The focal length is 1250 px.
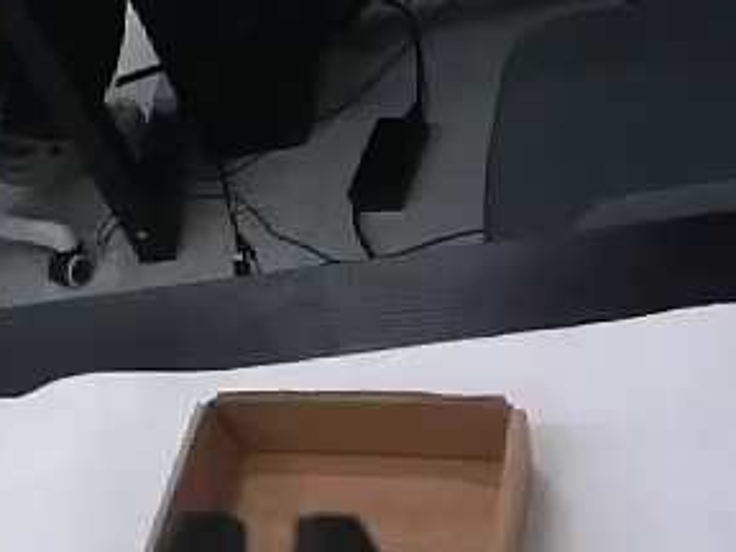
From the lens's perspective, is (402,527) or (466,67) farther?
(466,67)

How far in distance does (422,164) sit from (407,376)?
1.116 m

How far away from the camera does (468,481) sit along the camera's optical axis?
0.560 m

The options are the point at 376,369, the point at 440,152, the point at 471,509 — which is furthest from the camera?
the point at 440,152

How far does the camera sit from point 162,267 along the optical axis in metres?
1.684

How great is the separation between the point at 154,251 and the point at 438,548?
1.184 meters

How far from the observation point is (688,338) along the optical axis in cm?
58.8

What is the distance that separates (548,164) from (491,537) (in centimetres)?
61.9

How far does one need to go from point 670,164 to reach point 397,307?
49.7 cm

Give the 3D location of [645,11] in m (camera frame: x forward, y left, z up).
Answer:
(1.224, -0.263, 0.252)

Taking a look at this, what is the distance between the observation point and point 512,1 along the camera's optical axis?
189.0 cm

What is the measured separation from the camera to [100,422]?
2.076 feet

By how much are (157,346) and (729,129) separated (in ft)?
1.989

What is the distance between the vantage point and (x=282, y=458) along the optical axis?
59.2 cm

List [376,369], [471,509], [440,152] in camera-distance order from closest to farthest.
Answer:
1. [471,509]
2. [376,369]
3. [440,152]

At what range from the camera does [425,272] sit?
25.83 inches

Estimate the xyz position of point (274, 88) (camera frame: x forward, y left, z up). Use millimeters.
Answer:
(1806, 135, 272)

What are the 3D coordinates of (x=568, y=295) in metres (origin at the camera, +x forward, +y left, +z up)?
(0.623, -0.097, -0.009)

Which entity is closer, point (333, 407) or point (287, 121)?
point (333, 407)

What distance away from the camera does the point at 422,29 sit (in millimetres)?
1911

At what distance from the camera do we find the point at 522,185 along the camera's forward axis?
110.4 centimetres

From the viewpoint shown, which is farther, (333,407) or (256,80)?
(256,80)

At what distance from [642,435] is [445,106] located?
1.255 meters
